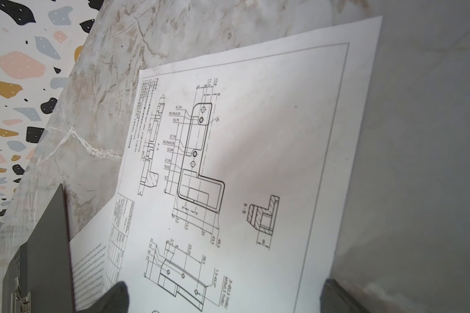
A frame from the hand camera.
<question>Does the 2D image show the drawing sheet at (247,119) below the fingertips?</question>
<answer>No.</answer>
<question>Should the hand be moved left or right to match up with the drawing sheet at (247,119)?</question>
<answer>Right.</answer>
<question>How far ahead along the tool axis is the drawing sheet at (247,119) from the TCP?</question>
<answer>Roughly 71 mm ahead of the tips.</answer>
